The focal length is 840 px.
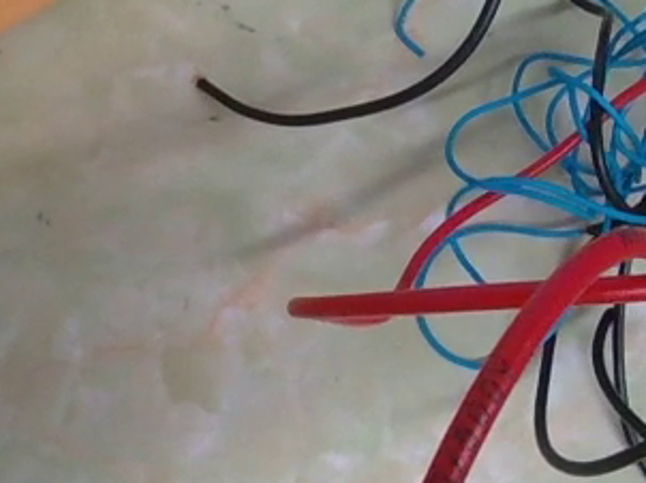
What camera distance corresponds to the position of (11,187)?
22.5cm

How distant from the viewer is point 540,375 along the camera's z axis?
235 mm

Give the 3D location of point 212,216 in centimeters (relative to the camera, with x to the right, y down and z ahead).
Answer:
(-2.9, -0.6, 23.2)

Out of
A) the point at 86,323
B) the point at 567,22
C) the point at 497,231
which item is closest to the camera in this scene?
the point at 86,323

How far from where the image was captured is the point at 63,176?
0.748 ft

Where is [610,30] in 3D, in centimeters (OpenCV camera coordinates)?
(9.3, -6.8, 26.7)

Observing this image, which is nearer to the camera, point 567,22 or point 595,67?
point 595,67

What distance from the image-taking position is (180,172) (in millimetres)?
234

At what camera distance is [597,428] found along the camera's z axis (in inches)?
9.21

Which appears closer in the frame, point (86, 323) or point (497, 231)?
point (86, 323)

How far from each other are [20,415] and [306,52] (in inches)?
4.98

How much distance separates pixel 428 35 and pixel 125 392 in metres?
0.137

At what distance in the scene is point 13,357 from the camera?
0.214 meters

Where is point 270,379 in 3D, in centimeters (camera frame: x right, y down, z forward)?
(-1.3, 3.6, 22.3)

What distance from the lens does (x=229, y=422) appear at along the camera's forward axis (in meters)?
0.218

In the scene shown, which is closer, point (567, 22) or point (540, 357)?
point (540, 357)

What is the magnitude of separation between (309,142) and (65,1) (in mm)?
77

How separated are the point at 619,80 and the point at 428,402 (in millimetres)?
122

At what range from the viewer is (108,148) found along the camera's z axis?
0.761 feet

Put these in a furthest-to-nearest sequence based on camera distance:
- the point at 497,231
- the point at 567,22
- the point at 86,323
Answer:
the point at 567,22, the point at 497,231, the point at 86,323

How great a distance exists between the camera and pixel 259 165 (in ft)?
0.781

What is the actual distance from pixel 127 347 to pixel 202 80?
77 millimetres

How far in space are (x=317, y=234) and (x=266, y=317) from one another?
0.028 metres
